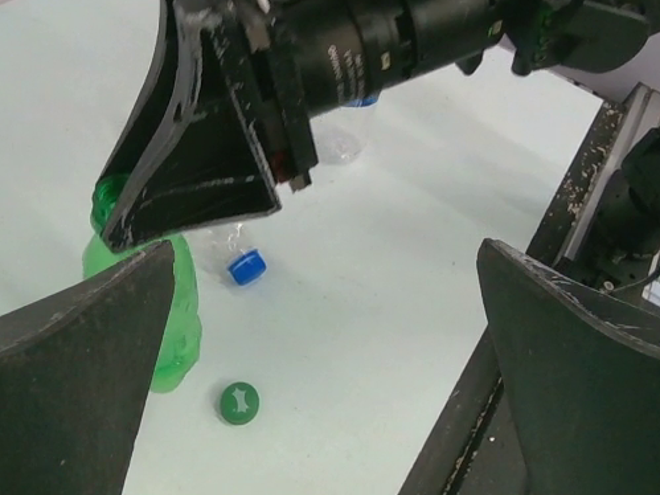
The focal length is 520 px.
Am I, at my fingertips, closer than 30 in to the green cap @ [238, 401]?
Yep
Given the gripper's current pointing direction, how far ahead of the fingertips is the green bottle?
About 1.8 in
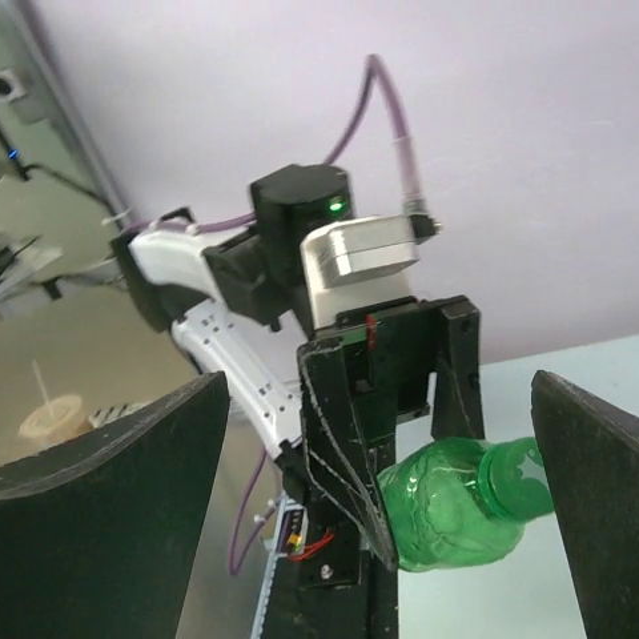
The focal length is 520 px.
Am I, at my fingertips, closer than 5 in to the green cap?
Yep
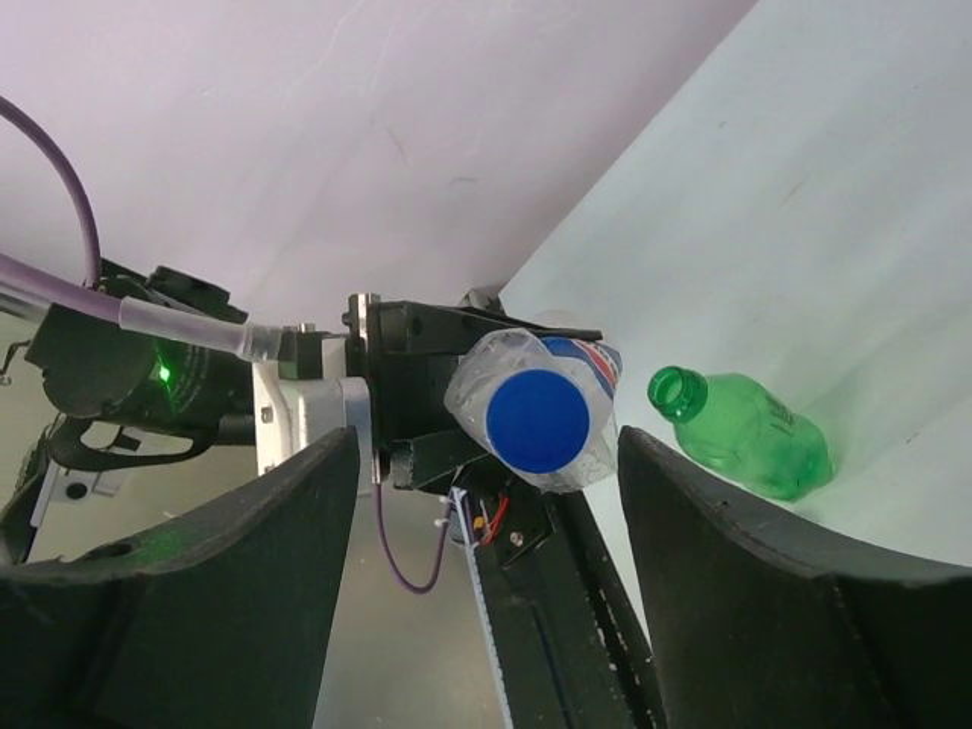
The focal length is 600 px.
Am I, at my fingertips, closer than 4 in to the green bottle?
Nope
